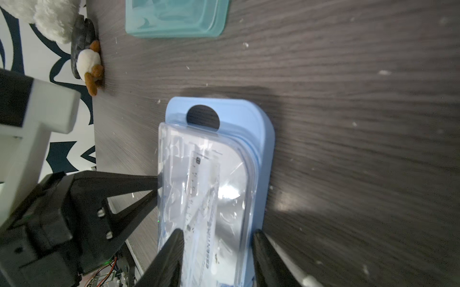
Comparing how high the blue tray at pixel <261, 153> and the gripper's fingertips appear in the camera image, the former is higher.
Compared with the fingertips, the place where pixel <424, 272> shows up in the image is lower.
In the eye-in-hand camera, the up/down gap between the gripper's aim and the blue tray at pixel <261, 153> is 46 millimetres up.
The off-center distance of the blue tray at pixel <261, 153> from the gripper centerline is 20 millimetres to the right.
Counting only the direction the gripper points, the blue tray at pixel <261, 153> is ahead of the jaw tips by 12 millimetres.
